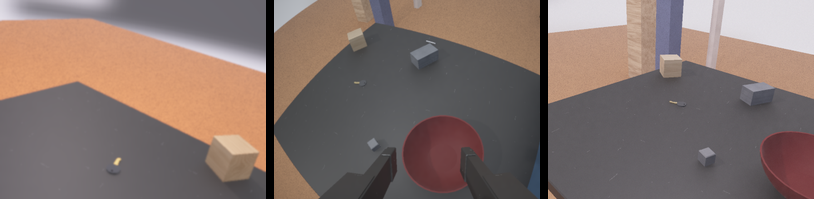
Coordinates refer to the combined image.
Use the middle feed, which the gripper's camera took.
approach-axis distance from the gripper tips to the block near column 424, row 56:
37.1 centimeters
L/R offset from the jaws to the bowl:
right 2.6 centimeters
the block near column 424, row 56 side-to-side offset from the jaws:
left 1.2 centimeters
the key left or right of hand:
left
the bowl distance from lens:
38.9 centimeters
